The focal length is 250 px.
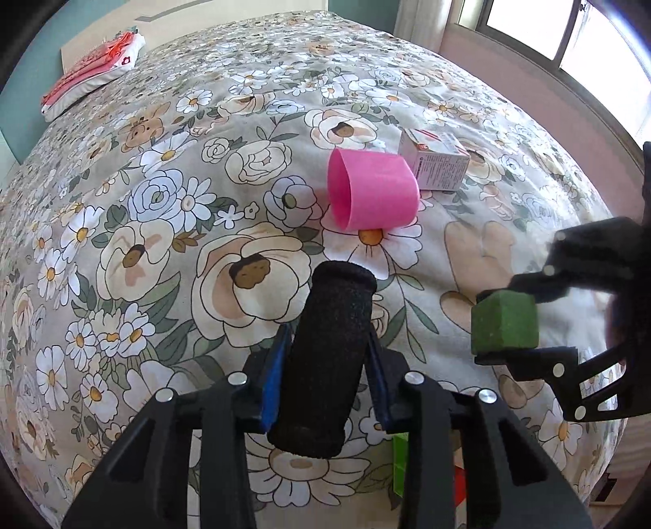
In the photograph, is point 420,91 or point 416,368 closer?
point 416,368

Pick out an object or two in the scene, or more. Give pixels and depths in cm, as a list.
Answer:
- small carton (435,165): 19.0 cm
- pink cup (372,191): 15.5 cm
- black foam roll (326,358): 9.1 cm
- bed (163,244): 17.3 cm

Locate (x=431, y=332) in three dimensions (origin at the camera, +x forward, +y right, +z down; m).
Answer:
(0.155, 0.070, 0.042)

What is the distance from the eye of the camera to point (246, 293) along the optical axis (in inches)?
6.35

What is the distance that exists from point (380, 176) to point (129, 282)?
0.685 ft

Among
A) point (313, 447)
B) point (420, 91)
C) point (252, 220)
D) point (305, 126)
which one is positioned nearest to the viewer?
point (313, 447)

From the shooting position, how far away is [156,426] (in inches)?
1.96

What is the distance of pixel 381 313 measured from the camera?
162 mm

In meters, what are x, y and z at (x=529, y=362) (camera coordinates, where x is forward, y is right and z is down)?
(0.089, 0.101, 0.046)

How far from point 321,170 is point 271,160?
0.050m

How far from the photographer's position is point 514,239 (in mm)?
189

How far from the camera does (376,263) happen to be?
0.183 m

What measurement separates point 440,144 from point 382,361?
0.194m

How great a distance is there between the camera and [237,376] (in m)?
0.078

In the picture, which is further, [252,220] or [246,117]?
[246,117]

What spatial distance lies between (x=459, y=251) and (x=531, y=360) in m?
0.114

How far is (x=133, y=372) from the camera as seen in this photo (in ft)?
0.408

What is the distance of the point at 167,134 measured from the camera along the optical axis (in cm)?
24.9
